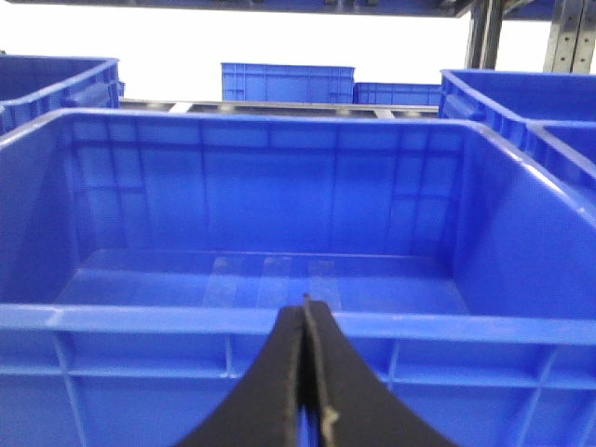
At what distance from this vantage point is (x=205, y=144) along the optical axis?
465 mm

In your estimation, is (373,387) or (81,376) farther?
(81,376)

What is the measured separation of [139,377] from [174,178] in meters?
0.307

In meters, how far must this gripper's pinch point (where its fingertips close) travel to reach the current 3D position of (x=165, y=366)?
0.102

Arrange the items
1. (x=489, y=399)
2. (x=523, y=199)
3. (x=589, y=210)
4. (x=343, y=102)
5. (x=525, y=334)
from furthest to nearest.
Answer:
(x=343, y=102), (x=523, y=199), (x=589, y=210), (x=489, y=399), (x=525, y=334)

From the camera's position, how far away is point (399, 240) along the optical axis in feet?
1.695

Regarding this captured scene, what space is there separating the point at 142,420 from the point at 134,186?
1.037ft

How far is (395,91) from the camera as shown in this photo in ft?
5.905

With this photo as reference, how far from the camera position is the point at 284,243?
1.694 ft

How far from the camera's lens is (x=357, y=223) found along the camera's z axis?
506mm

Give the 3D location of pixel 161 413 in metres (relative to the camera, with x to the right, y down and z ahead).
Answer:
(-0.061, 0.091, 0.210)

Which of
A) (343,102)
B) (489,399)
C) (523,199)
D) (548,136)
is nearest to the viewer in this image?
(489,399)

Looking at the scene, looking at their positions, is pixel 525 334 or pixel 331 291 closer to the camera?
pixel 525 334

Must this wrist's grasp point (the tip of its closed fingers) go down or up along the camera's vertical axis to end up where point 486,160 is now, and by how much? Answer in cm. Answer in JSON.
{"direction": "up", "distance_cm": 7.9}

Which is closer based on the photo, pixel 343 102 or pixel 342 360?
pixel 342 360

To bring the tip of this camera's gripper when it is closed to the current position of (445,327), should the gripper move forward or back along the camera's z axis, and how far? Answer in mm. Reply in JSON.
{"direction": "forward", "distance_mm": 68}

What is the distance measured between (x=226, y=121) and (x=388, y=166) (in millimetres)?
172

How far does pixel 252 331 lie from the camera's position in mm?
180

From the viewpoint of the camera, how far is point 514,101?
2.425 ft

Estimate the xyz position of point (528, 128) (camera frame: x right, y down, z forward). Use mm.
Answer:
(225, -81, 445)

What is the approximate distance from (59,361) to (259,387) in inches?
5.85

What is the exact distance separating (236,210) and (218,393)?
0.307m

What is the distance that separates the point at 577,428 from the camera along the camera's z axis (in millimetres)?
211

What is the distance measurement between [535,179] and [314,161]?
0.686ft

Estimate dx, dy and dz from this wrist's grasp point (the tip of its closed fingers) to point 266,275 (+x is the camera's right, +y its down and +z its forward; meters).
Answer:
(-0.033, 0.034, 0.372)

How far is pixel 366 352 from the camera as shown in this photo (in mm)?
192

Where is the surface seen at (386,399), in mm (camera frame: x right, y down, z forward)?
(14, 29, 73)
